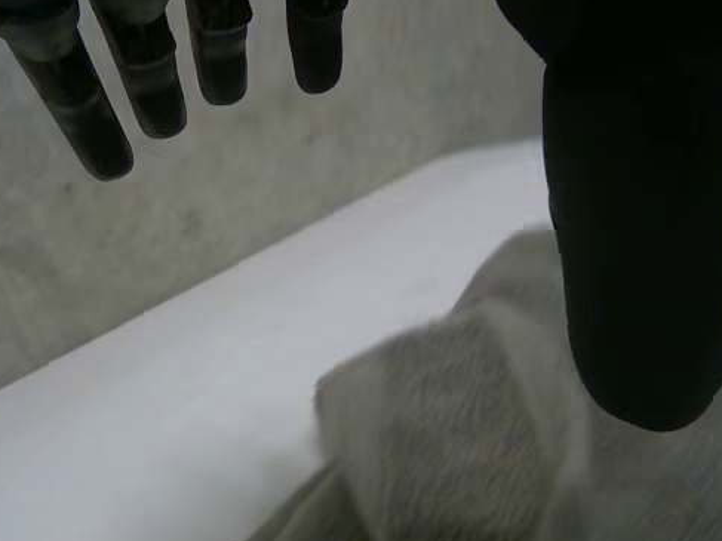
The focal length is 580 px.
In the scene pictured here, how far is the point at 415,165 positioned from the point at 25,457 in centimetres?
68.9

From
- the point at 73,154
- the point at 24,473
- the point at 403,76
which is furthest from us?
the point at 403,76

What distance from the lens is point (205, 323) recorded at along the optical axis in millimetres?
517

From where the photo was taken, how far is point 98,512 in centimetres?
27.7

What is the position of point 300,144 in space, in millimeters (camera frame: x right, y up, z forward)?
(-81, 165, 775)

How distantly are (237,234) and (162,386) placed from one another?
0.335m

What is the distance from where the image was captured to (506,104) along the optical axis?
1.061 metres

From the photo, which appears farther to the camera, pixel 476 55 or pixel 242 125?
pixel 476 55

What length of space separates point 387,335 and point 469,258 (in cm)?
12.3

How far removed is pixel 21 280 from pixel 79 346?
3.45 inches

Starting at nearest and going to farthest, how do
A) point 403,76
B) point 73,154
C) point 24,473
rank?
point 24,473 → point 73,154 → point 403,76

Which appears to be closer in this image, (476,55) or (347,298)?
(347,298)

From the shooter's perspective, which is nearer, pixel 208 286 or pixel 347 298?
pixel 347 298

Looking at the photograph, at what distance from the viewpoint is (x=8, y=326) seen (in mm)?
555

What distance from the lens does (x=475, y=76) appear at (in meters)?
1.003

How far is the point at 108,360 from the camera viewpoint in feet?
1.675

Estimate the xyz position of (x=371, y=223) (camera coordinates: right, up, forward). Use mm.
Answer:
(11, 54, 679)

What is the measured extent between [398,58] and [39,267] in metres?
0.581

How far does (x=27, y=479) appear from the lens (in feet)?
1.106

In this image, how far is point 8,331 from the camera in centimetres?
55.4

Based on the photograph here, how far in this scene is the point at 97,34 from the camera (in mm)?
601

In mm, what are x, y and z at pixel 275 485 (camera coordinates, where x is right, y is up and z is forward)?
(-38, -96, 253)
